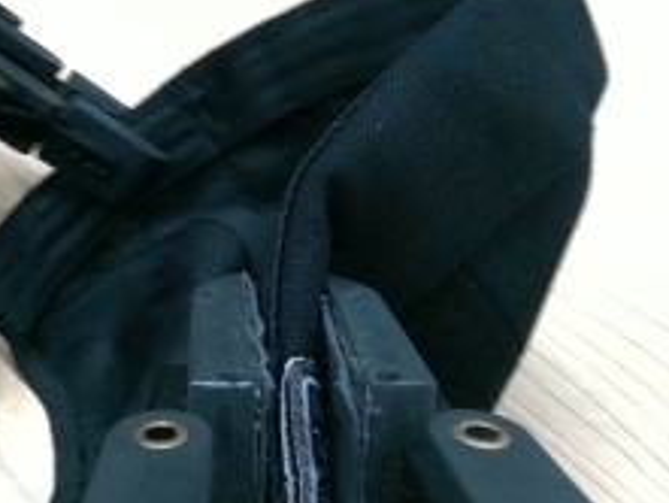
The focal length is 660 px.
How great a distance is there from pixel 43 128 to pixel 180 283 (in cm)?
6.4

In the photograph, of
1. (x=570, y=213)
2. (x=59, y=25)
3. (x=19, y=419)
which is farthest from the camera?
(x=59, y=25)

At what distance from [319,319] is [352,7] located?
14.4 centimetres

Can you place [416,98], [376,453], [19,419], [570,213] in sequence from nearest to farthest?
[376,453]
[416,98]
[570,213]
[19,419]

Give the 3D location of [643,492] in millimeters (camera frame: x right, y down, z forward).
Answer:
(82, 66, 191)

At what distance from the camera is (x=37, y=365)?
0.640 feet

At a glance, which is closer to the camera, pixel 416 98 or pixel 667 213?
pixel 416 98

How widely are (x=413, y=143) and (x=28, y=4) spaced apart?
1.074 feet

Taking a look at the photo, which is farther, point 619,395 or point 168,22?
point 168,22

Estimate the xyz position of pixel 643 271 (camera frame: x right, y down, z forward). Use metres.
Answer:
(0.106, 0.008, 0.251)

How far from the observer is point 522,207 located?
147 millimetres

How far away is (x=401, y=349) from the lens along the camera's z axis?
84mm

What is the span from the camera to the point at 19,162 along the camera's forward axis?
264 millimetres

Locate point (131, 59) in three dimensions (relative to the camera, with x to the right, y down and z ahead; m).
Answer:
(-0.103, -0.098, 0.328)

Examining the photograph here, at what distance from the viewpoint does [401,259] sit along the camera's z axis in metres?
0.137

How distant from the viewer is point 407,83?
12.3 centimetres

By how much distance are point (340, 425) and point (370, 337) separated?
1.2 cm

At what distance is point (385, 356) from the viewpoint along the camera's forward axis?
0.082m

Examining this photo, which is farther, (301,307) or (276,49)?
(276,49)

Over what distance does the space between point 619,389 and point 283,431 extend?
0.159 meters

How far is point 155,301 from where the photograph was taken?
20.8 centimetres

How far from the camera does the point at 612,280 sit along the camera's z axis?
24.7 centimetres

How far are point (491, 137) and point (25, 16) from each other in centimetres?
31.5
